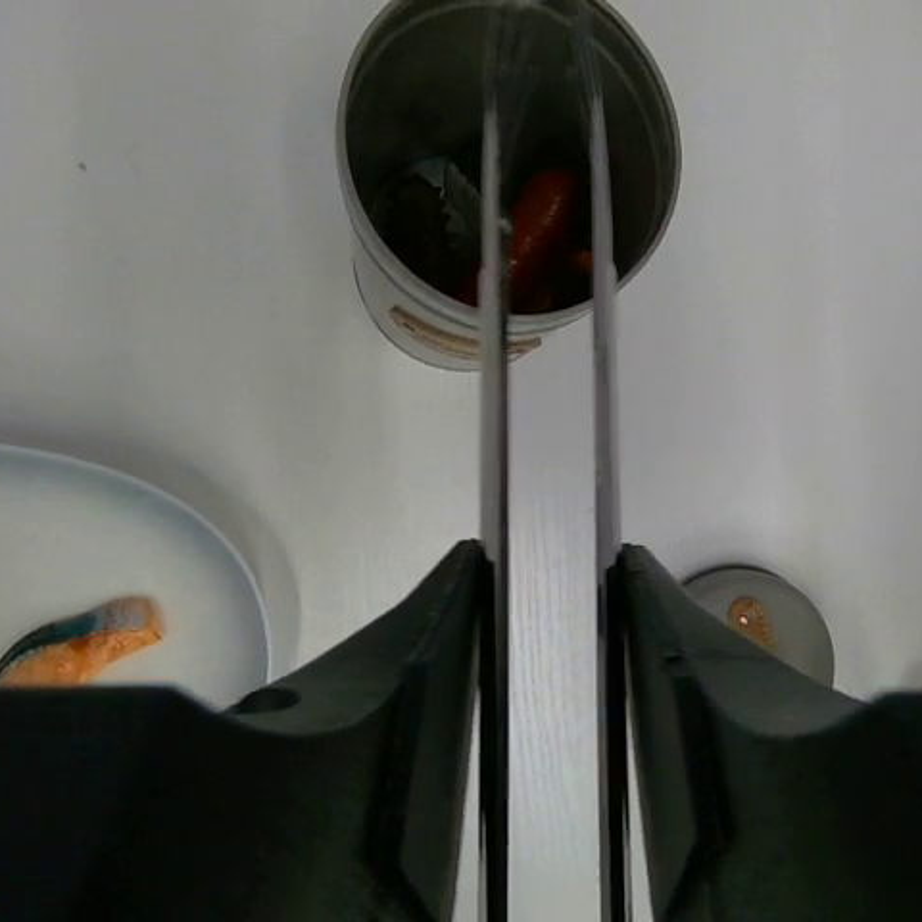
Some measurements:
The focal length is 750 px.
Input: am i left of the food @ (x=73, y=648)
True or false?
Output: false
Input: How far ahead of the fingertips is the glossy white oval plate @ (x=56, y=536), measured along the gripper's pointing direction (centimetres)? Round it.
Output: approximately 10 cm
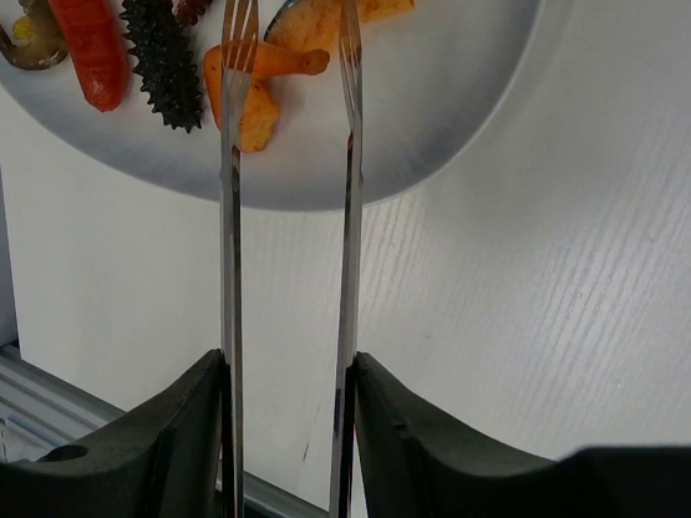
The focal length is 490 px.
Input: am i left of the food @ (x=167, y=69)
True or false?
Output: false
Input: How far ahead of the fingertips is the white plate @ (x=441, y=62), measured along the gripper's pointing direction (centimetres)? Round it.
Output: approximately 13 cm
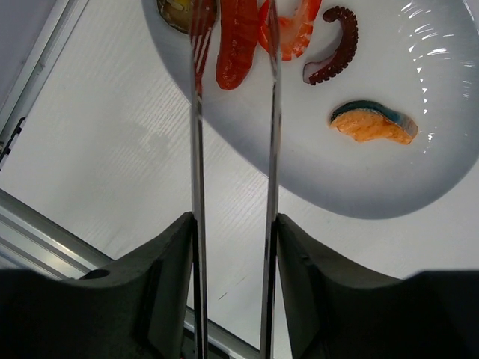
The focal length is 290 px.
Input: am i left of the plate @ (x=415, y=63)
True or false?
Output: true
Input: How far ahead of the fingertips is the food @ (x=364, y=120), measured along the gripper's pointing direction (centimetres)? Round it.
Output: approximately 13 cm
